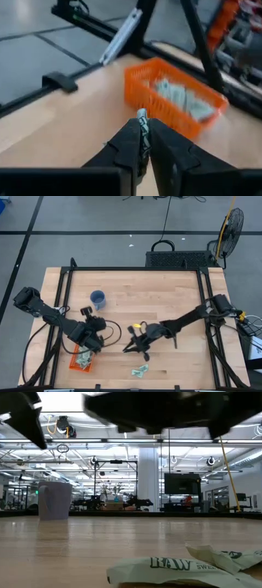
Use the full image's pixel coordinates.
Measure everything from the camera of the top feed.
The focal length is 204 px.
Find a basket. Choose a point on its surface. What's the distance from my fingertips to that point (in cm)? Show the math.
Where the fingertips would meet: at (142, 126), depth ~ 10.9 cm
Basket: at (172, 104), depth ~ 28.8 cm
Ahead = object depth - fingertip depth = 28.8 - 10.9 = 17.9 cm
Right of the fingertips ~ 6.0 cm
Down from the fingertips ~ -0.1 cm
Distance = sqrt(ahead**2 + right**2 + down**2) = sqrt(17.9**2 + 6.0**2 + (-0.1)**2) = 18.9 cm
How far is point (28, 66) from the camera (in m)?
1.768
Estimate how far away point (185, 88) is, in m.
0.336
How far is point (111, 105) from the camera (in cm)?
33.7
